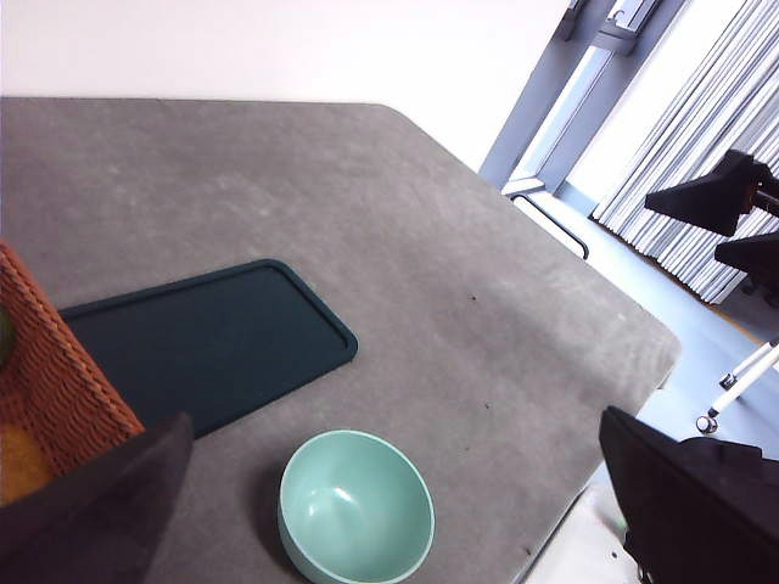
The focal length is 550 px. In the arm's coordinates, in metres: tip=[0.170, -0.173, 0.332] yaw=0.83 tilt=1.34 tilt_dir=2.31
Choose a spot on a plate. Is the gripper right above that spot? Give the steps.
Plate: pixel (207, 341)
Going straight down, the gripper lands: below the image
Error right in the image: about -0.085 m
Error up in the image: about 0.324 m
Image right, in the arm's axes = (cos(yaw), sin(yaw)) = (cos(0.83), sin(0.83)) = (0.675, 0.738)
Image up, in the arm's axes = (-sin(yaw), cos(yaw)) = (-0.738, 0.675)
Move = error right * image right + error up * image up = -0.085 * (0.675, 0.738) + 0.324 * (-0.738, 0.675) = (-0.296, 0.156) m
Target = tip + move = (0.170, -0.173) + (-0.296, 0.156) = (-0.126, -0.017) m
Length of the move = sqrt((-0.296)^2 + 0.156^2) = 0.335 m
Lined up (within 0.02 m)? 0.335 >= 0.02, so no
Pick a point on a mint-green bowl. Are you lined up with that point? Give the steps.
Mint-green bowl: pixel (356, 509)
Going straight down, the gripper lands: below the image
Error right in the image: about 0.077 m
Error up in the image: about 0.190 m
Image right, in the arm's axes = (cos(yaw), sin(yaw)) = (cos(0.83), sin(0.83)) = (0.675, 0.738)
Image up, in the arm's axes = (-sin(yaw), cos(yaw)) = (-0.738, 0.675)
Move = error right * image right + error up * image up = 0.077 * (0.675, 0.738) + 0.190 * (-0.738, 0.675) = (-0.088, 0.185) m
Target = tip + move = (0.170, -0.173) + (-0.088, 0.185) = (0.082, 0.012) m
Length of the move = sqrt((-0.088)^2 + 0.185^2) = 0.205 m
Lined up (within 0.02 m)? 0.205 >= 0.02, so no
